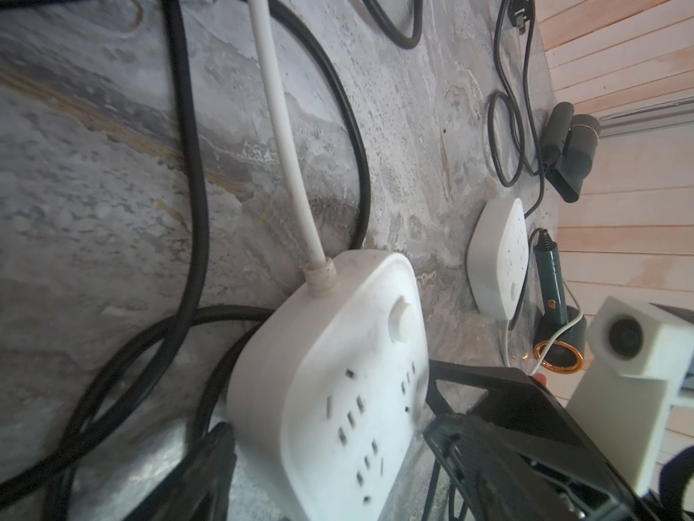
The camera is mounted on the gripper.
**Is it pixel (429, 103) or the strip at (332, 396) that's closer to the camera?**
The nearer one is the strip at (332, 396).

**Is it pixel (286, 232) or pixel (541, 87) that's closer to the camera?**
The nearer one is pixel (286, 232).

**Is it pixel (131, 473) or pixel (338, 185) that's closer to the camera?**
The nearer one is pixel (131, 473).

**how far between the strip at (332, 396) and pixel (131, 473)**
Just about 2.5 inches.

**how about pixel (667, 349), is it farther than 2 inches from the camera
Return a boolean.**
true

